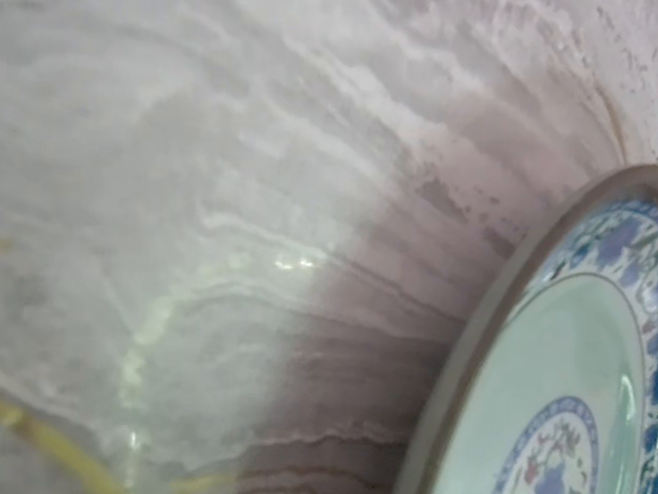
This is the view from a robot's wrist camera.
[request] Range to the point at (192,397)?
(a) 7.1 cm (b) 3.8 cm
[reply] a
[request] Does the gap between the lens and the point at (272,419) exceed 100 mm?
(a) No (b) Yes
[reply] a
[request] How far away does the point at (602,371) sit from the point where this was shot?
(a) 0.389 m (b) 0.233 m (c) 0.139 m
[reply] c
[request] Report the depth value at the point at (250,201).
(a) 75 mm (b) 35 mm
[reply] a
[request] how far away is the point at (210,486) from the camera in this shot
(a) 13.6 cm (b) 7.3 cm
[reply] b
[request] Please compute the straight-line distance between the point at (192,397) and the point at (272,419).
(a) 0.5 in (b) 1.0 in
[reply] a
